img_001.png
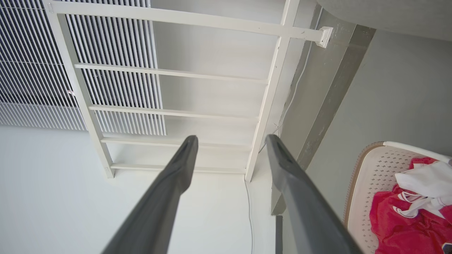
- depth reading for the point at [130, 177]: 1.03 meters
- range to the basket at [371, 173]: 0.39 meters
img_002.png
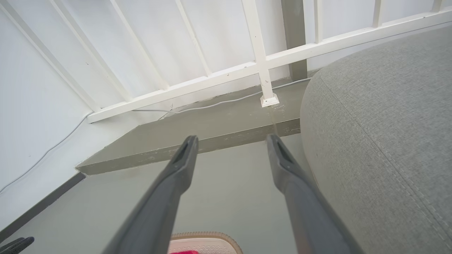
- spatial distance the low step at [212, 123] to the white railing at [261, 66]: 0.30 meters
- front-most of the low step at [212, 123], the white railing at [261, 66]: The white railing
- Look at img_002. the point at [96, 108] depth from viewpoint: 0.79 meters
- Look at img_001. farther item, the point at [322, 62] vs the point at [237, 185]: The point at [237, 185]
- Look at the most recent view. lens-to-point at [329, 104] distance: 0.27 meters
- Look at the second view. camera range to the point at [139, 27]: 0.78 meters
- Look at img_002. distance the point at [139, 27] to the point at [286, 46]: 0.67 meters
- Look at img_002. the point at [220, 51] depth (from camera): 0.84 meters
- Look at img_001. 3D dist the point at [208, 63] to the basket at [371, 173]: 0.83 meters
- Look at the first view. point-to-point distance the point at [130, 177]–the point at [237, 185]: 0.65 meters
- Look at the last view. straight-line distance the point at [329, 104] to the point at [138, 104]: 0.73 meters
